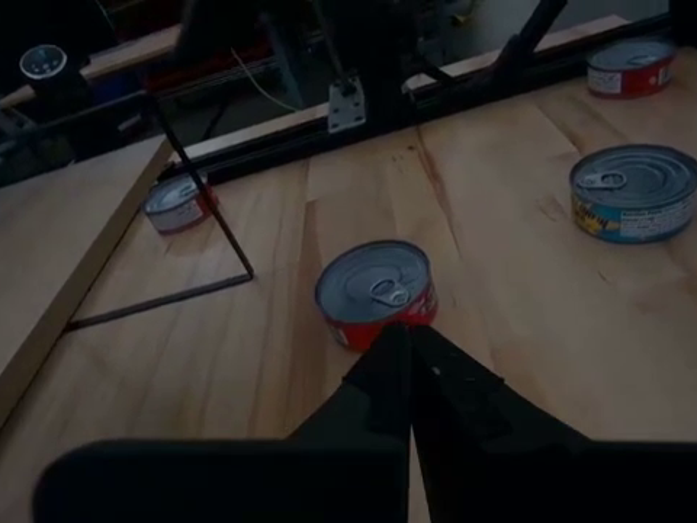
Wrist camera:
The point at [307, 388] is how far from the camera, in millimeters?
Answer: 320 millimetres.
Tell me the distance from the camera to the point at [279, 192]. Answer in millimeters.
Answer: 564 millimetres.
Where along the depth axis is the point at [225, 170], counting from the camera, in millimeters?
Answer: 632 millimetres.
